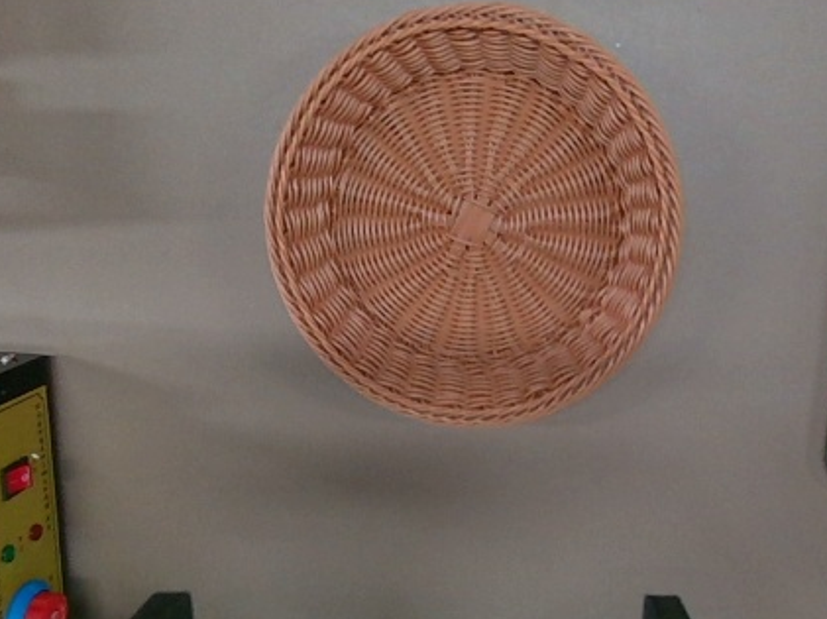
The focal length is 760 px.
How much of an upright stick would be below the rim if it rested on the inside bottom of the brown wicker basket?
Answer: 1.9 inches
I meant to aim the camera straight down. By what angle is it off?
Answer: 12 degrees
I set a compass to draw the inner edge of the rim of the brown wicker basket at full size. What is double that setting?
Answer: 10.8 inches
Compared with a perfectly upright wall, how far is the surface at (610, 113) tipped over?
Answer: 30 degrees
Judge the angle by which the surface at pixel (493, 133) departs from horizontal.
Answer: 2 degrees
